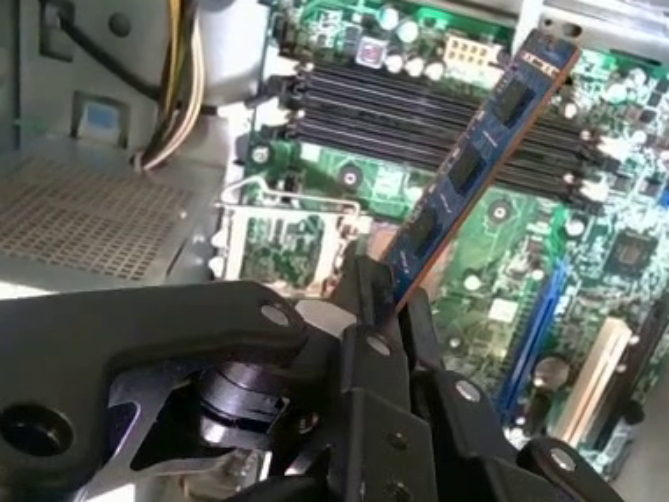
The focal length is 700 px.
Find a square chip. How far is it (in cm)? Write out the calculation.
Location: (633, 250)
Endpoints: (622, 277), (639, 234)
Apparent size = sqrt((639 - 622)^2 + (277 - 234)^2) = 46 px
True size ≈ 2.3 cm
Depth = focal length * true size / apparent size = 700 * 2.3 / 46 = 35.0 cm
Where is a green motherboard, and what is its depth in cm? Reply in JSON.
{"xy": [568, 288], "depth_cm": 36.1}
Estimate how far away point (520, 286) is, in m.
0.360
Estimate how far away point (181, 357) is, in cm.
9.7
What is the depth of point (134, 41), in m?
0.308
